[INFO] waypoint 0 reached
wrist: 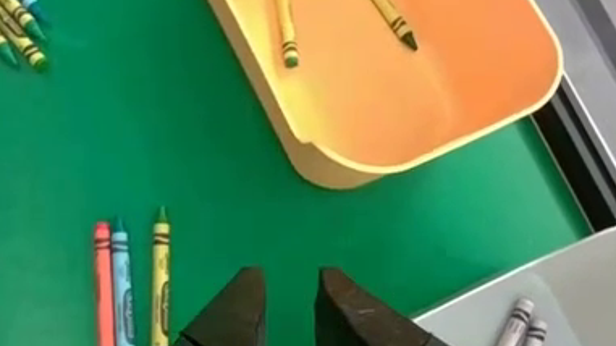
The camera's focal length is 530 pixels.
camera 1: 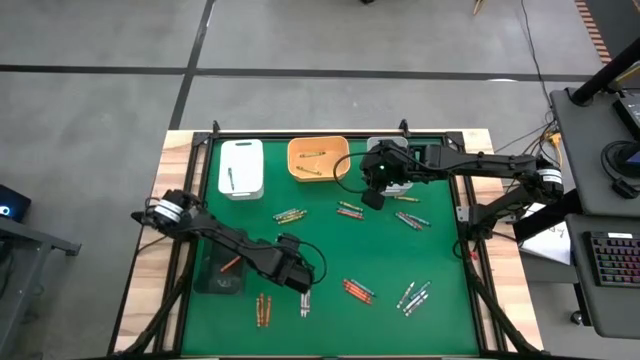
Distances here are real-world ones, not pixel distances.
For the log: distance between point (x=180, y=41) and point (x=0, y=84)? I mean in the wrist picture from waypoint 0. approximately 108 mm
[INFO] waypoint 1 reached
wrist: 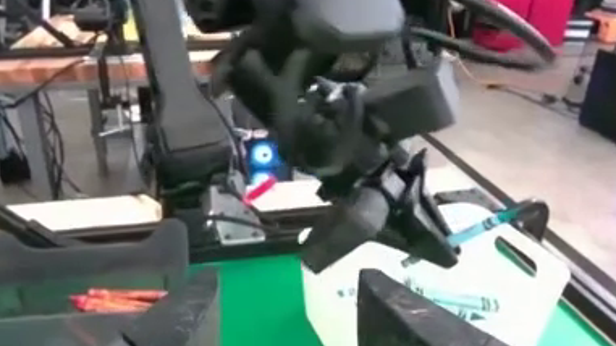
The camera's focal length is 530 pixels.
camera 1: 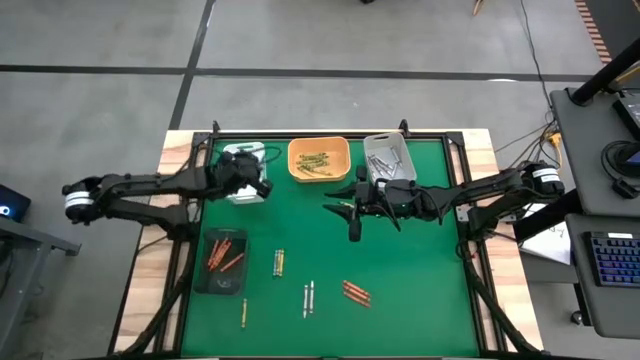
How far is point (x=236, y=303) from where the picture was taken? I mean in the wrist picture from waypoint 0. approximately 85 mm
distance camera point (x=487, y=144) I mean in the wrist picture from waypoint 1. approximately 3181 mm
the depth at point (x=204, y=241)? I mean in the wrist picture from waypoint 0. approximately 290 mm
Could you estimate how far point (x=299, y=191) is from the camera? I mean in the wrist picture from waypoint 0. approximately 314 mm
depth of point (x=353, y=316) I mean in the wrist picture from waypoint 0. approximately 83 mm
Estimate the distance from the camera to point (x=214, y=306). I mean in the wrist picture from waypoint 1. approximately 86 mm
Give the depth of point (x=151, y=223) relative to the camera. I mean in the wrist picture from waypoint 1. approximately 602 mm
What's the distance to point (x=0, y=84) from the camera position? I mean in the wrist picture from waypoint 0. approximately 288 mm
